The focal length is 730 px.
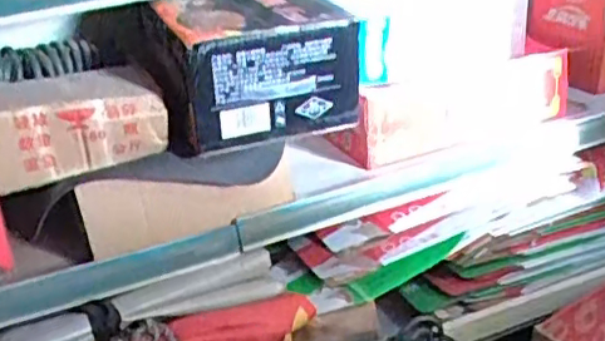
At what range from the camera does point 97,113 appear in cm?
93.9

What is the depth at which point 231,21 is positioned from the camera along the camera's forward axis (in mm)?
1015

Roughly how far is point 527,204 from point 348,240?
31.9cm

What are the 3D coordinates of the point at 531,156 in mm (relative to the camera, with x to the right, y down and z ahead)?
(393, -25, 1252)

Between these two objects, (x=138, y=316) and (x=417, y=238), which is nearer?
(x=138, y=316)

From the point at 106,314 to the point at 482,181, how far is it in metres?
0.626

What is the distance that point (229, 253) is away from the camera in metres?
1.097

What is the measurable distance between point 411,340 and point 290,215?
0.259 meters

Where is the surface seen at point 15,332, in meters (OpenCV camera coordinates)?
(-0.364, 0.206, 0.924)

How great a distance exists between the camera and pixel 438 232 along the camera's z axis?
1.208 m

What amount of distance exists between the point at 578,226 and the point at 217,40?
30.32 inches

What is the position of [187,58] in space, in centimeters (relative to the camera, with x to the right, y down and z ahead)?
(-14.9, -14.5, 94.2)

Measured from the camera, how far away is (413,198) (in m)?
1.173

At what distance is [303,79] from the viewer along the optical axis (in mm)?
954

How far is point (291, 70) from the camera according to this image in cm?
96.1

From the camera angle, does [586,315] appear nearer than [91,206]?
No

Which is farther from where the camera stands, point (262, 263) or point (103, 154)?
point (262, 263)

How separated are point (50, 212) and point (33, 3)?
27.9 cm

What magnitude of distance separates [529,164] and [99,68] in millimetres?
722

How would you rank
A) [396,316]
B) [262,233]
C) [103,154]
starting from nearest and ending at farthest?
[103,154]
[262,233]
[396,316]

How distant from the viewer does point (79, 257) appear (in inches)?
40.99

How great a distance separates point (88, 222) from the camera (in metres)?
1.003

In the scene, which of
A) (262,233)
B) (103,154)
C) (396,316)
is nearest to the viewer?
(103,154)
